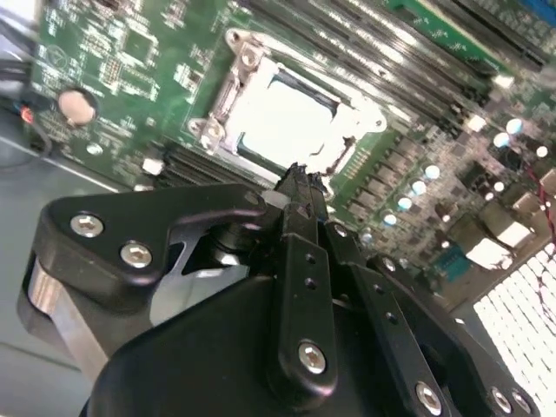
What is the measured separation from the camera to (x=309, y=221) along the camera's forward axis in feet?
0.39

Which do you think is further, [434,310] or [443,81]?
[443,81]

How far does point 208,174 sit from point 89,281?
0.16m

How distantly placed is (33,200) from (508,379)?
231 millimetres

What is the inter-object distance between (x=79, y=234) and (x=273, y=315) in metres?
0.04

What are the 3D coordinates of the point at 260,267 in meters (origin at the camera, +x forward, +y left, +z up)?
(0.107, 0.005, -0.019)

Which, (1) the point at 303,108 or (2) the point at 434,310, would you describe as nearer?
(2) the point at 434,310

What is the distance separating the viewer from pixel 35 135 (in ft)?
0.70

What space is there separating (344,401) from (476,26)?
18.6 centimetres

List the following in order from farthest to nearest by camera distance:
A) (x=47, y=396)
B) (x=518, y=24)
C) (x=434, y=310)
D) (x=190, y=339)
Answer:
(x=47, y=396) > (x=518, y=24) > (x=434, y=310) > (x=190, y=339)

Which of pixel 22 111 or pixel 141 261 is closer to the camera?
pixel 141 261

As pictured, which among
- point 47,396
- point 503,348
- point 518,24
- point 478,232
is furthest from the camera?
point 47,396

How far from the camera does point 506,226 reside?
0.21m

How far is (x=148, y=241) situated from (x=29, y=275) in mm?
26

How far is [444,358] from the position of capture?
0.09 metres

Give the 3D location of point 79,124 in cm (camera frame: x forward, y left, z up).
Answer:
(21.1, 12.1, 5.1)

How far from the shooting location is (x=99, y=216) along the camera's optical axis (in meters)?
0.07

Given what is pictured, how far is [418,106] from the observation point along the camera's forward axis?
19.5 cm

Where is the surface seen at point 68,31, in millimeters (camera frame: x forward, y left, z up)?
(185, 113, 95)

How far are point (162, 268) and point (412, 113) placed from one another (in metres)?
0.18

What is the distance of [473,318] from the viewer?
22.2cm

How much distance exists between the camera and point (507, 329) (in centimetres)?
19.8

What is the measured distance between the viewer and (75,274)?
0.07 m
